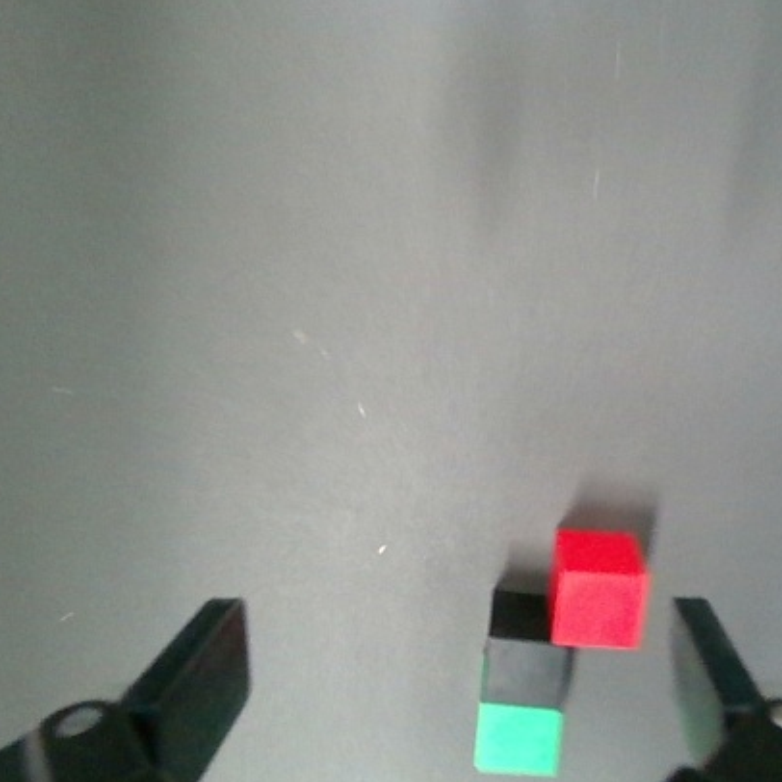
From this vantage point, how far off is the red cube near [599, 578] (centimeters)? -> 29.1 centimeters
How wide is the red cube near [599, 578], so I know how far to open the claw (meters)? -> 0.037 meters
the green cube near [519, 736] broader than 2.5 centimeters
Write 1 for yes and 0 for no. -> 1
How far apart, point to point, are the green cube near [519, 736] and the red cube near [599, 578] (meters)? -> 0.086 meters
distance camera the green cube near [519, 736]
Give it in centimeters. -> 31.8 centimeters
